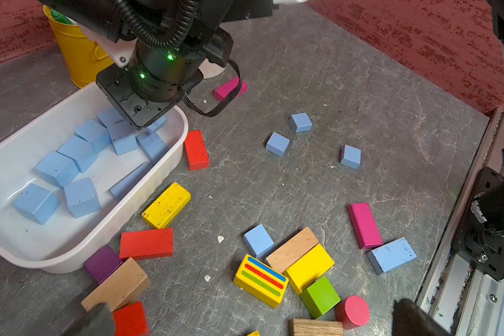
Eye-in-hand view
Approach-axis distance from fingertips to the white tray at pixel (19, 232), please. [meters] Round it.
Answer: approximately 0.20 m
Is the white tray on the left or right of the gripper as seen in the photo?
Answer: left
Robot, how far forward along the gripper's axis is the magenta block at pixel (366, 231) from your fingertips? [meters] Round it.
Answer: approximately 0.25 m
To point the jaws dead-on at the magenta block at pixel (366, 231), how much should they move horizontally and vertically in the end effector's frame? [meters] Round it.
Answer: right by 0.16 m, then down by 0.18 m
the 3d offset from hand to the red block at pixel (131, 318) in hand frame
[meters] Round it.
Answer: left by 0.12 m, then down by 0.18 m, then forward by 0.12 m
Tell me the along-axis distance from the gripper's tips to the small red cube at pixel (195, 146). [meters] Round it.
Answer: approximately 0.33 m
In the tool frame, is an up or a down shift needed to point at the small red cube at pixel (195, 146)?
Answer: down
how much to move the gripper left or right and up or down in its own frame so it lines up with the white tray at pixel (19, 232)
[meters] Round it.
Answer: left by 0.28 m, then down by 0.14 m
